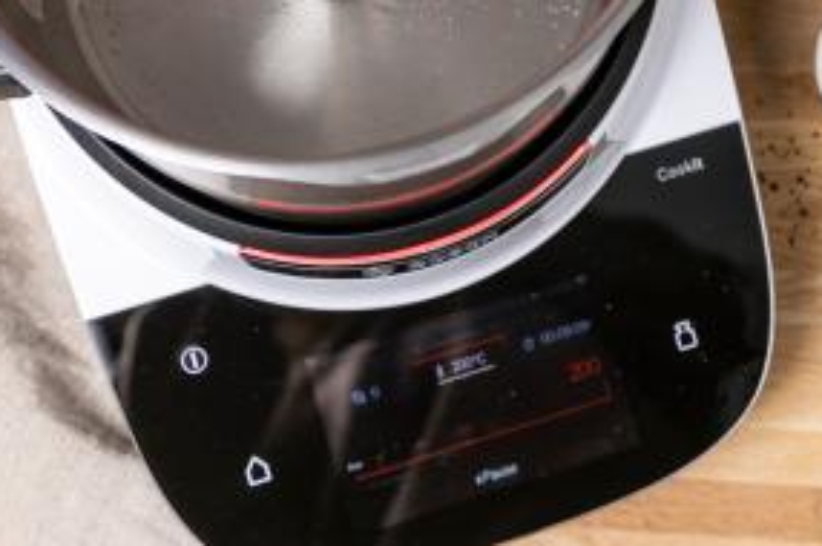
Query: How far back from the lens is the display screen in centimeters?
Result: 89.8 centimeters
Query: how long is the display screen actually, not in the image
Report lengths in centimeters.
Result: 11.0 centimeters
